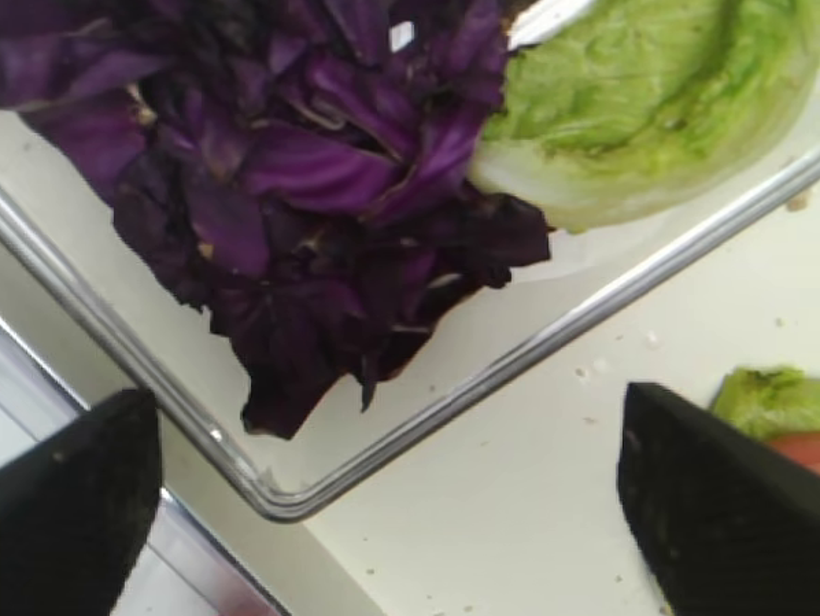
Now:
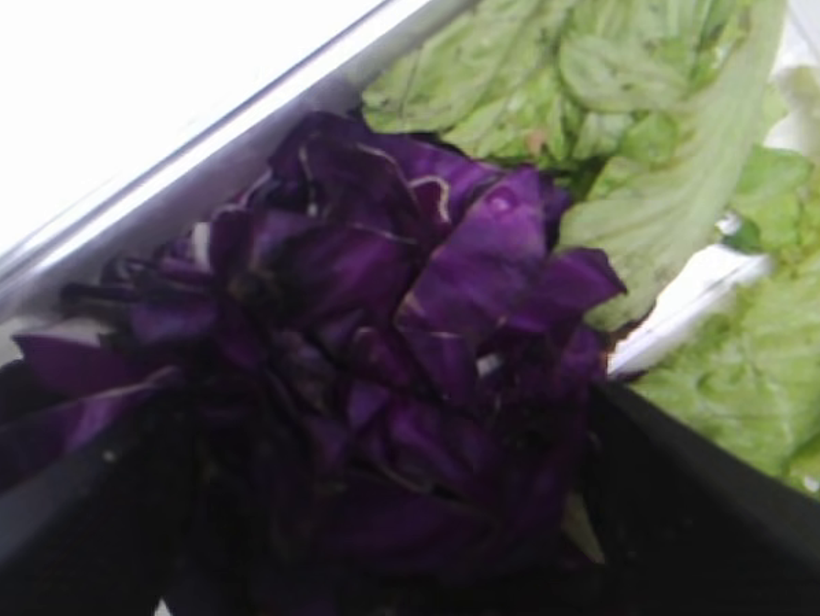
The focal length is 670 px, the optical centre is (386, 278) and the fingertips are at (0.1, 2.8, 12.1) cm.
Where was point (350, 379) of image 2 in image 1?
[270, 30]
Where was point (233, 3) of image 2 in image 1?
out of view
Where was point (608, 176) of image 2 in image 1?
out of view
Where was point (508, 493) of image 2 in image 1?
[414, 139]
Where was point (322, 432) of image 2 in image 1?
[245, 70]
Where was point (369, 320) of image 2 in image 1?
out of view
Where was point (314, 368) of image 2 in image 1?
[235, 9]
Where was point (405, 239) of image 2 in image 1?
out of view
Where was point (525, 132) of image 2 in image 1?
out of view
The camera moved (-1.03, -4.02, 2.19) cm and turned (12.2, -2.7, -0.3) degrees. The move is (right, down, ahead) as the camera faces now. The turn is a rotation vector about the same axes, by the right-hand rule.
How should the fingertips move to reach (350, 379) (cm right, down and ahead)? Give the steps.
In image 1: (270, 30)
Lens distortion: small
Without the rotation = (270, 30) rotated by (-12.2, 2.7, 0.3) degrees = (308, 183)
Shift in y = 183 - 379 = -196 px
Pixels from centre = 183 - 278 = -95 px
Depth = (focal length * move down - pixels from centre * move ahead) / shift = (670 * (-4.02) - (-95) * 2.19) / (-196) = (-2693.4 - (-208.05)) / (-196) = -2485.35 / (-196) = 12.7 cm
Right of the camera = (x - centre x) * depth / focal length = (350 - 386) * 12.7 / 670 = -0.7 cm
Down from the camera = (y - centre y) * depth / focal length = (379 - 278) * 12.7 / 670 = 1.9 cm
From the fingertips = (right, down, depth) - fingertips = (-0.7, 1.9, 12.7) - (0.1, 2.8, 12.1) = (-0.8, -0.9, 0.6) cm
Would closing now pinch that exact spot? maybe
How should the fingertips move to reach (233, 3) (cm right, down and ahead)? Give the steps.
In image 1: out of view, so can't triangulate
Estimated depth ~ 14.2 cm
Right of the camera = (x - centre x) * depth / focal length = (233 - 386) * 14.2 / 670 = -3.2 cm
Down from the camera = (y - centre y) * depth / focal length = (3 - 278) * 14.2 / 670 = -5.8 cm
From the fingertips = (right, down, depth) - fingertips = (-3.2, -5.8, 14.2) - (0.1, 2.8, 12.1) = (-3.3, -8.6, 2.1) cm
Would closing now pinch that exact spot? no
